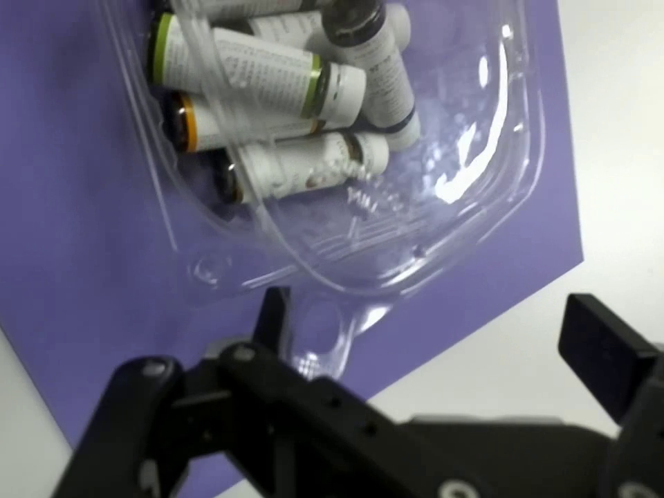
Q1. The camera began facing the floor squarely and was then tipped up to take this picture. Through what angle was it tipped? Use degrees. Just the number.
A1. 31

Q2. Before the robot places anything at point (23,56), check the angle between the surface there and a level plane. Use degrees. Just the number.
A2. 1

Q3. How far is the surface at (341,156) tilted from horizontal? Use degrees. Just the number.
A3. 9

